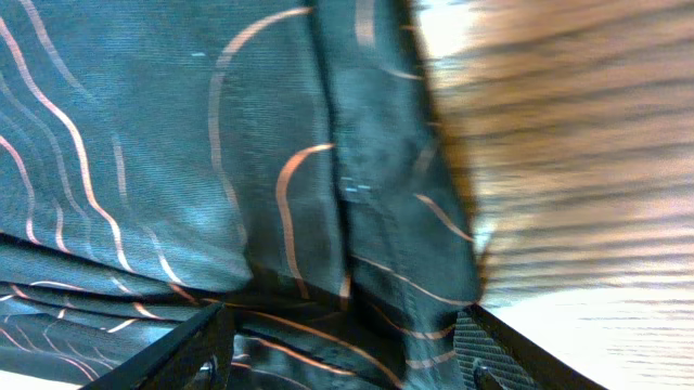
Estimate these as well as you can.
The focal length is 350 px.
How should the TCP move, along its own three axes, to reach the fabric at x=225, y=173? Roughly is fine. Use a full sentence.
Using the gripper's own axes, the move from the fingertips to the fabric at x=225, y=173 is 0.03 m left, 0.04 m up and 0.01 m forward.

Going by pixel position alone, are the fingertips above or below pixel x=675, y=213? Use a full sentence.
The fingertips appear below pixel x=675, y=213 in the picture.

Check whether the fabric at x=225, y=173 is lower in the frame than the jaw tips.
No.

